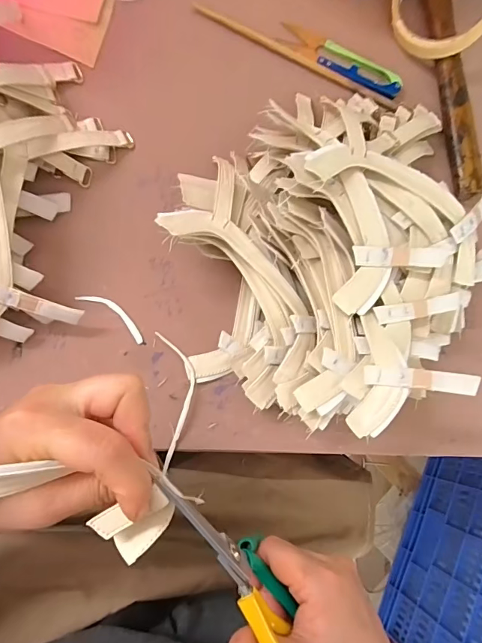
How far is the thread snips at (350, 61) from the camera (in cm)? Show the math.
Opposite edges: (283, 27), (402, 88)
True size ≈ 12.0 cm
Size in the image = √((402 - 283)² + (88 - 27)²) = 134 px
Focal length ≈ 430 px
Distance = focal length × true size / size in the image = 430 × 12.0 / 134 = 38.5 cm
